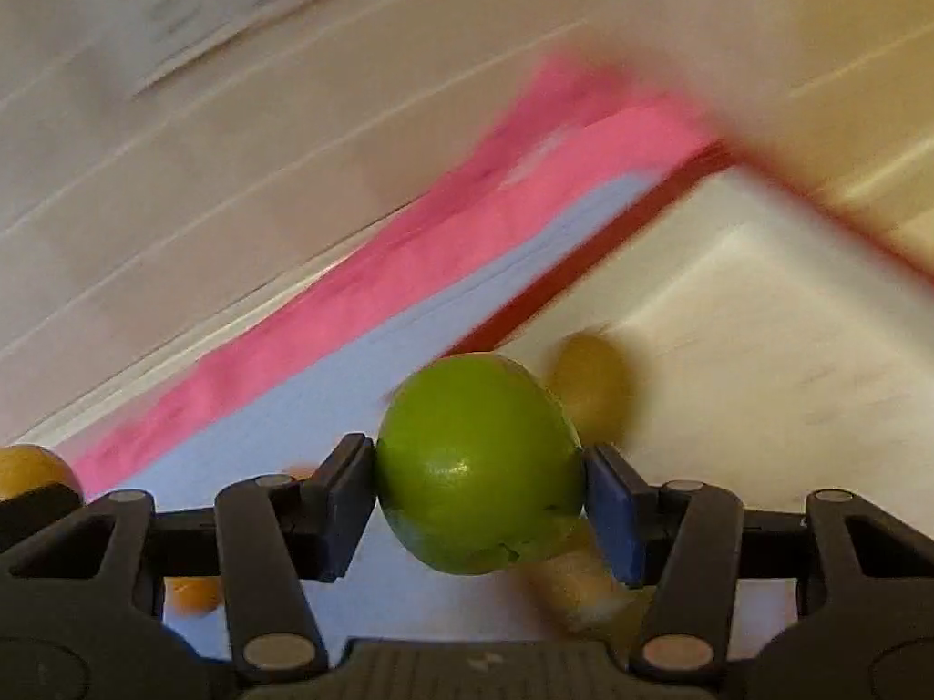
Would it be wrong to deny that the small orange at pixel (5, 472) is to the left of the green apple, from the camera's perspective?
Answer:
Yes.
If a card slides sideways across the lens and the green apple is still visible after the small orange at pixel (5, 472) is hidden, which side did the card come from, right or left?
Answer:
Left.
